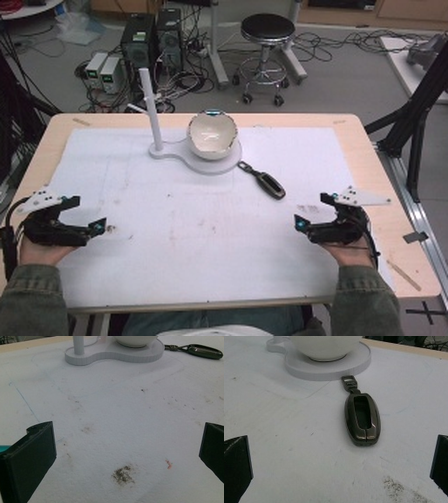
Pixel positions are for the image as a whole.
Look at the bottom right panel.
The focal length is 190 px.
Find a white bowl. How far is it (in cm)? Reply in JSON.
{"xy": [325, 344], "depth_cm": 29.2}
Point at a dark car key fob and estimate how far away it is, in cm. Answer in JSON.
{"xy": [362, 418], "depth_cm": 22.3}
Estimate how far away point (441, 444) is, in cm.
8.7
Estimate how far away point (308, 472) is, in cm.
19.1
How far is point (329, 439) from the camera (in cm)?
22.0
